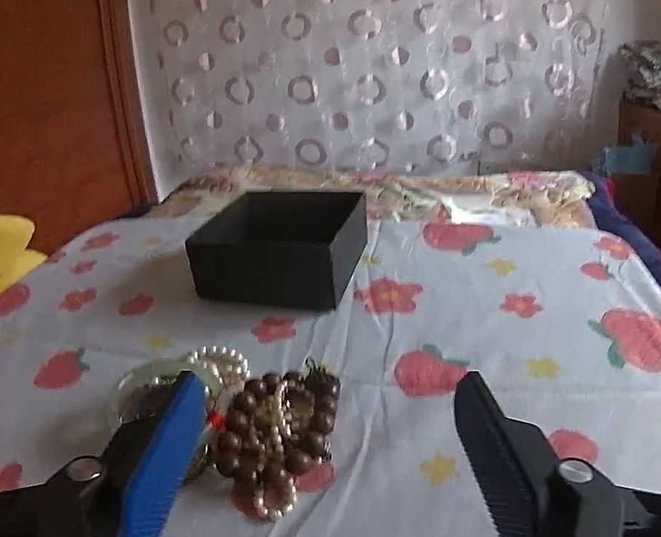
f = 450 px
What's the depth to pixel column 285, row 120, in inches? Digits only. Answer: 85.9
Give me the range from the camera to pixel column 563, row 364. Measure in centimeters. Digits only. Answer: 27.2
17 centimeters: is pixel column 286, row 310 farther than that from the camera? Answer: Yes.
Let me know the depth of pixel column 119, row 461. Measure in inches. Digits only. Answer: 2.9
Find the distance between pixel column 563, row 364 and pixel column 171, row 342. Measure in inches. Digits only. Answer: 11.4
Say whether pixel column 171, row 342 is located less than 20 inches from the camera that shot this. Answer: Yes.
